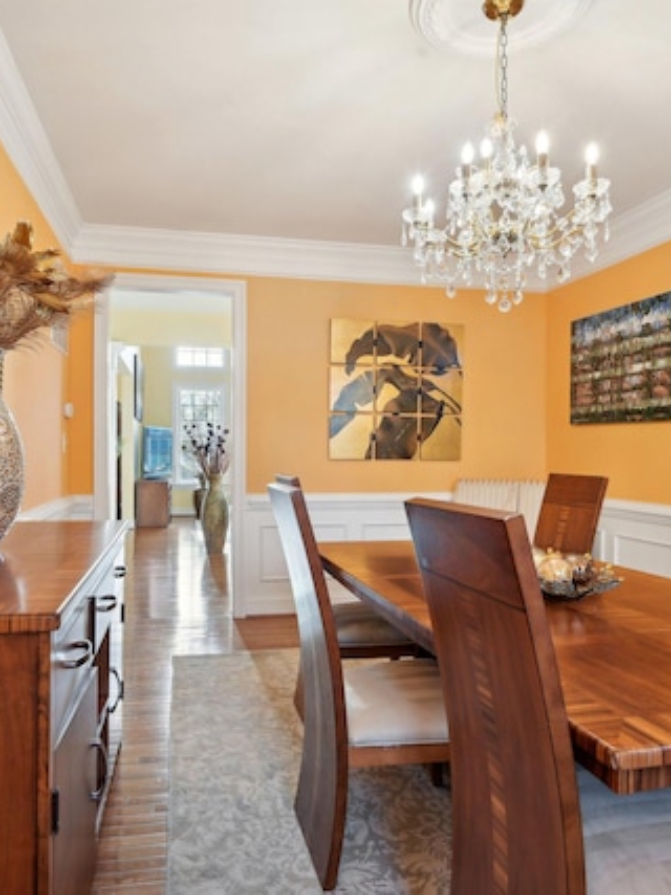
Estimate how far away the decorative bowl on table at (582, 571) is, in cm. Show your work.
Edge pixels: (536, 571), (620, 580)
Actual span ≈ 23.4 cm
Span in pixels = √((620 - 536)² + (580 - 571)²) = 84 px
Focal length ≈ 610 px
Depth = focal length × actual span / span in pixels = 610 × 23.4 / 84 = 169.9 cm
